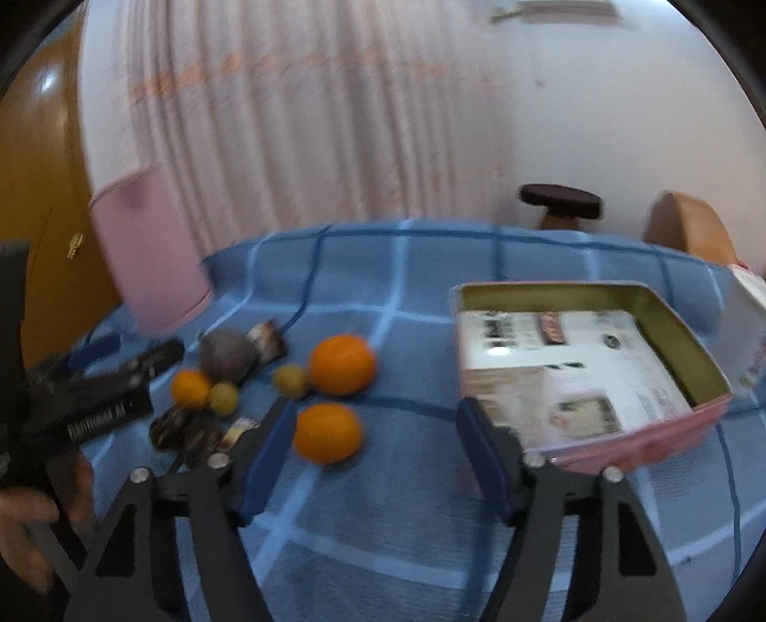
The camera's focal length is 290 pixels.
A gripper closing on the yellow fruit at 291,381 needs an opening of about 1 inch.
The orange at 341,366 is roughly 2 inches across.
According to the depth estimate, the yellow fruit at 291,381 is 8 inches from the camera.
